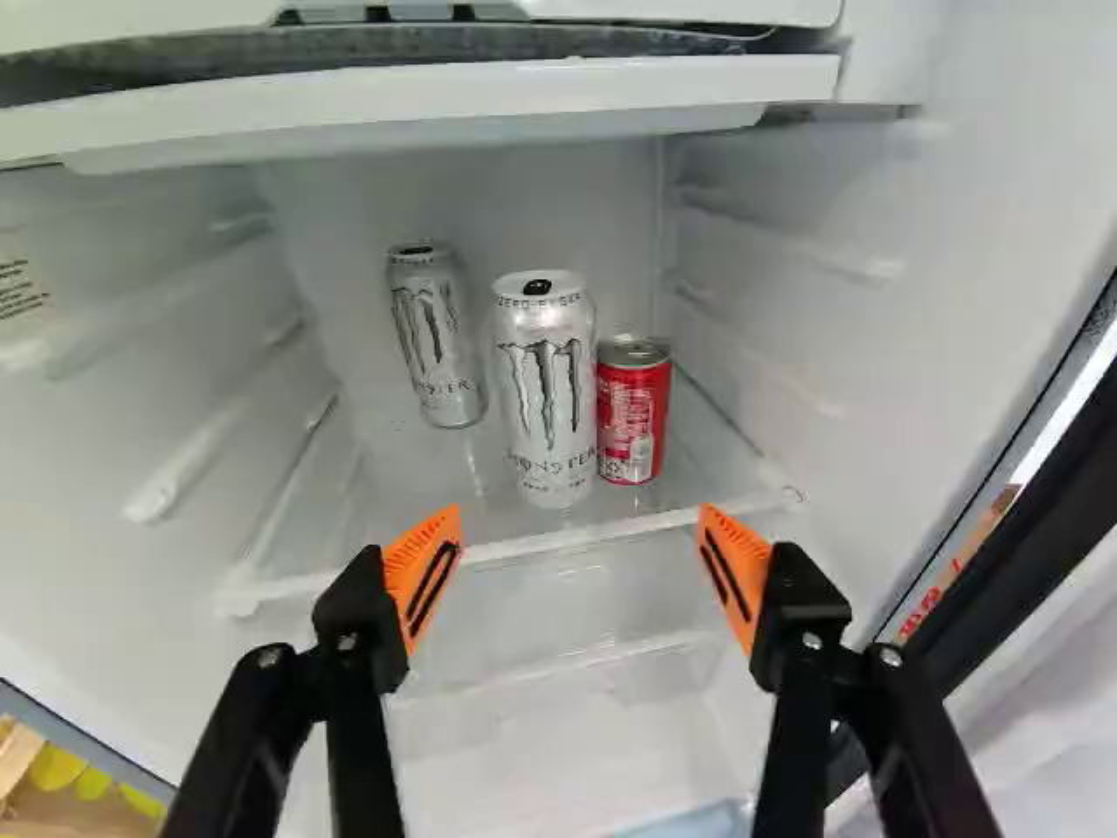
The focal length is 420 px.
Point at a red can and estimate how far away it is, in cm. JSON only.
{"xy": [632, 409], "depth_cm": 28.6}
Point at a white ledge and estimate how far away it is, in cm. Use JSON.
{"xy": [438, 95], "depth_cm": 14.9}
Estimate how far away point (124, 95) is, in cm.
12.8
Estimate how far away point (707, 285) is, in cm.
38.4
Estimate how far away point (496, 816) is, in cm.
44.8
